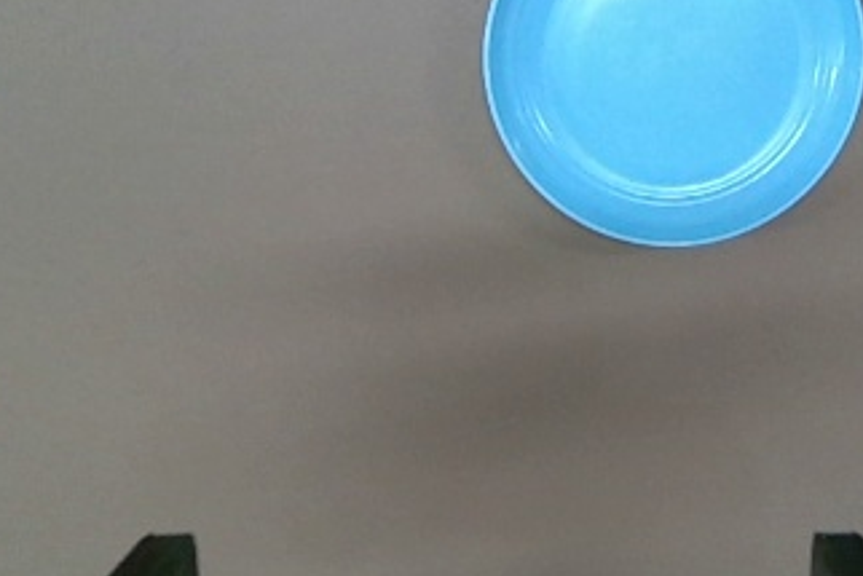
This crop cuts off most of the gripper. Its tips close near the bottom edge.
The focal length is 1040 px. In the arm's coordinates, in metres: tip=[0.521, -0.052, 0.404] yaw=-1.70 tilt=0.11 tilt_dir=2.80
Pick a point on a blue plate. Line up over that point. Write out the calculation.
Blue plate: pixel (676, 46)
Spot straight below the gripper: (572, 131)
Gap right in the image ≈ 0.056 m
Gap up in the image ≈ 0.044 m
Image right, in the arm's axes = (cos(yaw), sin(yaw)) = (cos(-1.70), sin(-1.70)) = (-0.129, -0.992)
Image up, in the arm's axes = (-sin(yaw), cos(yaw)) = (0.992, -0.129)
Move = gap right × image right + gap up × image up = 0.056 × (-0.129, -0.992) + 0.044 × (0.992, -0.129) = (0.036, -0.061) m
New position = tip + move = (0.521, -0.052) + (0.036, -0.061) = (0.557, -0.113) m
Distance to move = √(0.036² + (-0.061)²) = 0.071 m
Lined up before the move (within 0.02 m)? 0.071 ≥ 0.02, so no
